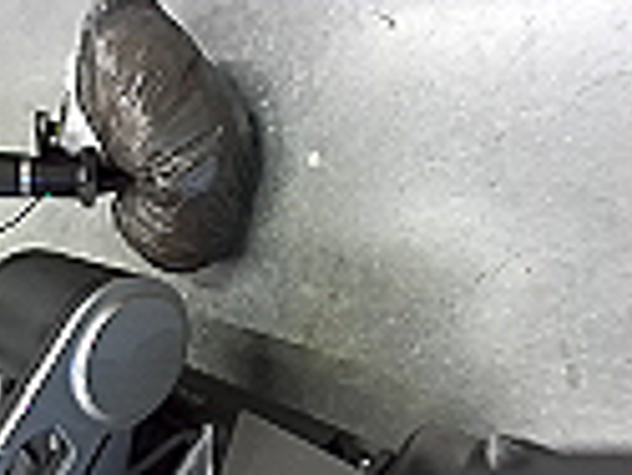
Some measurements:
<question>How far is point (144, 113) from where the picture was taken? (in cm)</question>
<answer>49.6 cm</answer>
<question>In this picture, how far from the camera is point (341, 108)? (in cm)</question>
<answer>54.7 cm</answer>
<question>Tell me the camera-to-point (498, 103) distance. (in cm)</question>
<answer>45.7 cm</answer>
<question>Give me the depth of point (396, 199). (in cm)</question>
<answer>51.7 cm</answer>
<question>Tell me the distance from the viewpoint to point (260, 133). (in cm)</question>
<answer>61.0 cm</answer>
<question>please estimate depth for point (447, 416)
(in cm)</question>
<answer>49.6 cm</answer>
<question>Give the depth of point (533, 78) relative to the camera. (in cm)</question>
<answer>43.9 cm</answer>
